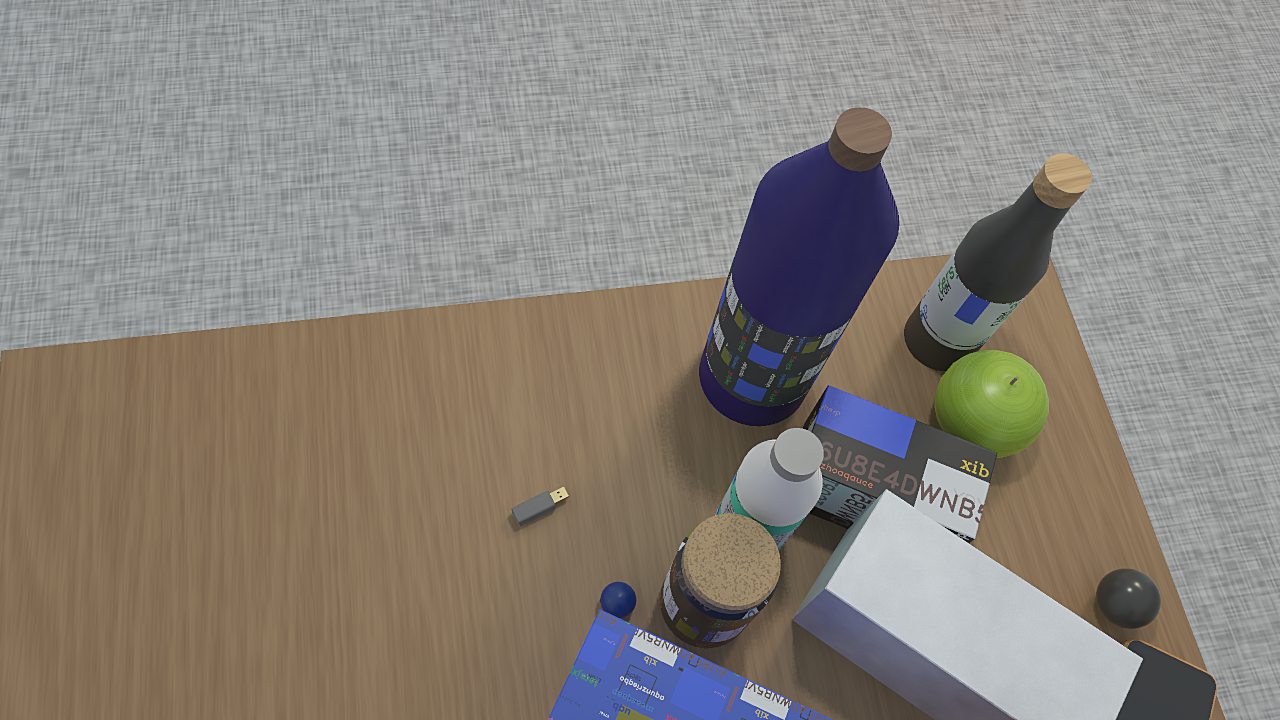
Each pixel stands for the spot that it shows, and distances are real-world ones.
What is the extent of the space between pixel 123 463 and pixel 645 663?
444 mm

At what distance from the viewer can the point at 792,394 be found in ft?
2.495

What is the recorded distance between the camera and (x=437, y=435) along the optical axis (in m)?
0.783

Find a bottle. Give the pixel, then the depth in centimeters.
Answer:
[800, 271], 60.2 centimeters

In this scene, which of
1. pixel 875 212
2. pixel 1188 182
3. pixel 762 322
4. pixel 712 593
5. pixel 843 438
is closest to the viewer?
pixel 875 212

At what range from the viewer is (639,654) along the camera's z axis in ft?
1.746

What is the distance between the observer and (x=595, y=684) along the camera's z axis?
0.524 metres

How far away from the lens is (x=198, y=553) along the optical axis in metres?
0.730

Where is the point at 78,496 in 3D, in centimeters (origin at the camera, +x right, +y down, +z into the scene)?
(-39.9, 9.7, 74.0)

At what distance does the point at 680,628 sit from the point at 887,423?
0.204m

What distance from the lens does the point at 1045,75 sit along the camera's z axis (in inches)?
71.16

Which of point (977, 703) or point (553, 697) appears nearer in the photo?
point (977, 703)

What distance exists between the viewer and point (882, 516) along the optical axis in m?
0.683

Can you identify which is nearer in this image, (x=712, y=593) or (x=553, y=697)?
(x=712, y=593)

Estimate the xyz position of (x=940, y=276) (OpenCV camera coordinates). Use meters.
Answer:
(0.226, -0.063, 0.781)

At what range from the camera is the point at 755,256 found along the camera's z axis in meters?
0.628

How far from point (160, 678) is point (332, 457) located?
184 millimetres

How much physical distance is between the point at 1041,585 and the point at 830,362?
230 millimetres
